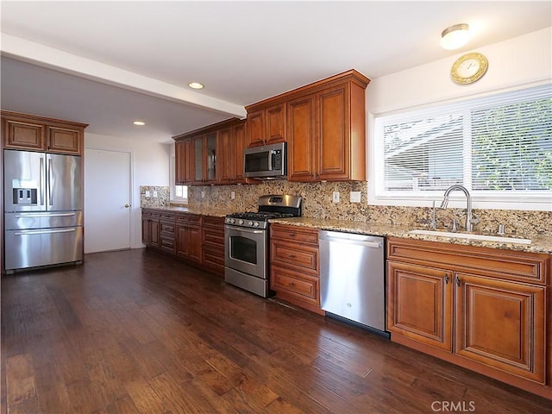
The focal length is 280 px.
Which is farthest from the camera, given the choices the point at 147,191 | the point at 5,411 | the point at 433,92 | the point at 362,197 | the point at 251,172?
the point at 147,191

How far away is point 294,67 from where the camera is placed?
8.69 feet

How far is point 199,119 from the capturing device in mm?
4367

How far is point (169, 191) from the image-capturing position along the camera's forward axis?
6.62 meters

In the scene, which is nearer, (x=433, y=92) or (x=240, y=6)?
(x=240, y=6)

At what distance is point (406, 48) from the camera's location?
230 cm

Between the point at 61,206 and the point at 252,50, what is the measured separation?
4.01 metres

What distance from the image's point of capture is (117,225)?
5809 millimetres

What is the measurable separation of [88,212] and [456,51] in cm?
611

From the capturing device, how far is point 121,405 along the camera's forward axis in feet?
5.16

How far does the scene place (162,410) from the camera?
153 centimetres

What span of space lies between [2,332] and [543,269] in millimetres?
3930

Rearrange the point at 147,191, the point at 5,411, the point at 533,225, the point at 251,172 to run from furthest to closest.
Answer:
the point at 147,191
the point at 251,172
the point at 533,225
the point at 5,411

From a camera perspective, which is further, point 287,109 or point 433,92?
point 287,109

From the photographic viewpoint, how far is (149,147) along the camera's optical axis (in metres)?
6.25

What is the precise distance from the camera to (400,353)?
2.11m

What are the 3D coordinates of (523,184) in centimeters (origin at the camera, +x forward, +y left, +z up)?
(220, -192, 18)

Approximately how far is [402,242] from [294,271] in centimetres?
118

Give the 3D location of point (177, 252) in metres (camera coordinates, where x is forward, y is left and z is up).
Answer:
(4.88, 1.69, -0.78)

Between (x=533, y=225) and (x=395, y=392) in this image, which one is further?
(x=533, y=225)

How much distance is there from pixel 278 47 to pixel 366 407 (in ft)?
8.29

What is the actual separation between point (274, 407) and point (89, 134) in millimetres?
5764

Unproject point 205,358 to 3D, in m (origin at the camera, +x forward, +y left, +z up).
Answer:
(2.03, 0.50, -1.08)
